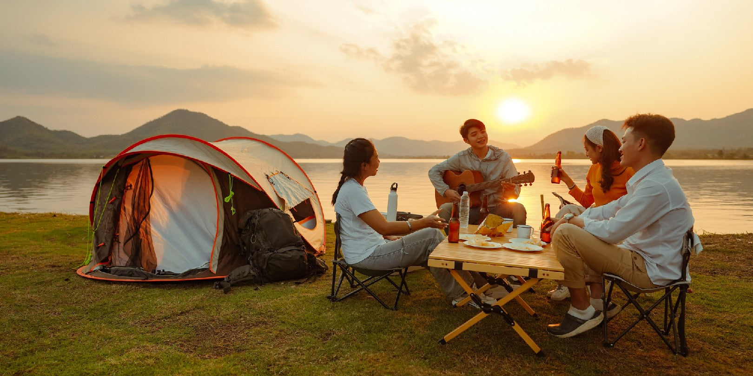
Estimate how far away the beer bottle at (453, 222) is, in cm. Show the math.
Edge pixels: (455, 201), (452, 243)
True span ≈ 36.3 cm
Apparent span = √((455 - 452)² + (243 - 201)²) = 42 px
Focal length ≈ 420 px
Depth = focal length × true span / apparent span = 420 × 36.3 / 42 = 363.0 cm
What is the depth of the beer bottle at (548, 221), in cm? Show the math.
Edge pixels: (549, 204), (542, 241)
True span ≈ 34.2 cm
Apparent span = √((549 - 542)² + (241 - 204)²) = 38 px
Depth = focal length × true span / apparent span = 420 × 34.2 / 38 = 378.0 cm
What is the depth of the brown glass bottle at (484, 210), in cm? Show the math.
Edge pixels: (483, 194), (482, 222)
True span ≈ 35.1 cm
Apparent span = √((483 - 482)² + (222 - 194)²) = 28 px
Depth = focal length × true span / apparent span = 420 × 35.1 / 28 = 526.5 cm
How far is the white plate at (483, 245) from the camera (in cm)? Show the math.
Edge pixels: (463, 243), (502, 245)
True span ≈ 32.3 cm
Apparent span = √((502 - 463)² + (245 - 243)²) = 39 px
Depth = focal length × true span / apparent span = 420 × 32.3 / 39 = 347.8 cm
